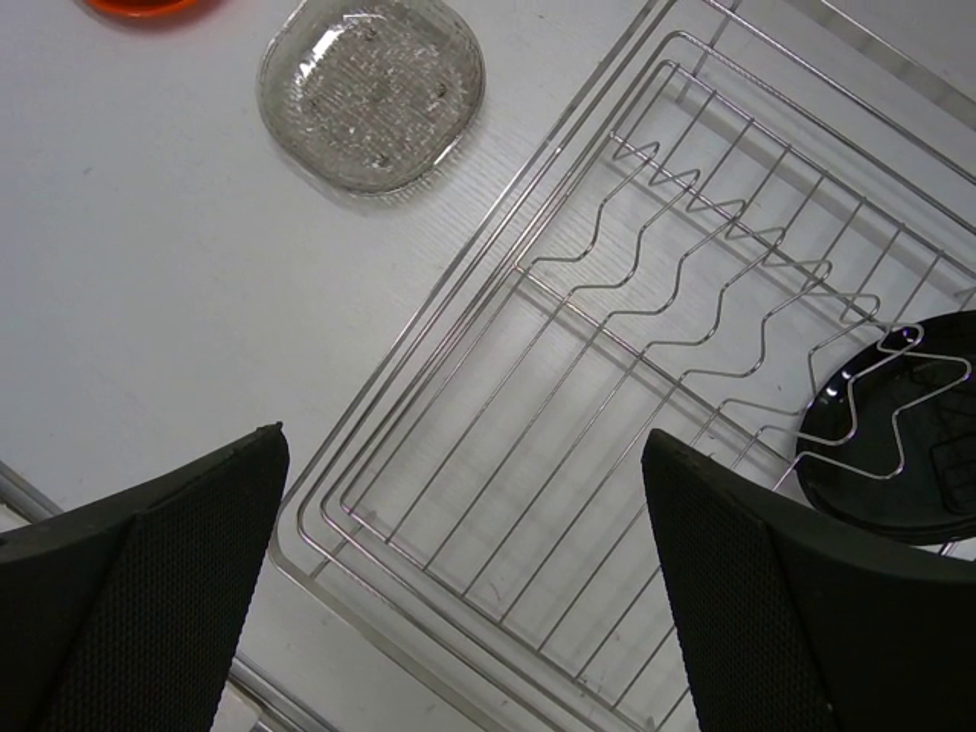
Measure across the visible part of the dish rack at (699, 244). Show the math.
Actual size ≈ 49.8 cm
Opposite edges: (435, 689), (859, 96)
Apparent size = √((859 - 435)² + (689 - 96)²) = 729 px
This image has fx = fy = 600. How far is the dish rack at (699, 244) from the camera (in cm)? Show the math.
Depth = focal length × actual size / apparent size = 600 × 49.8 / 729 = 41.0 cm
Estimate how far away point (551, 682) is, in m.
0.402
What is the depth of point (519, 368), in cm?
41.1
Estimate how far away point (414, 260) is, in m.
0.416
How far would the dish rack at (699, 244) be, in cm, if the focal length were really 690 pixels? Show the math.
Depth = focal length × actual size / apparent size = 690 × 49.8 / 729 = 47.1 cm
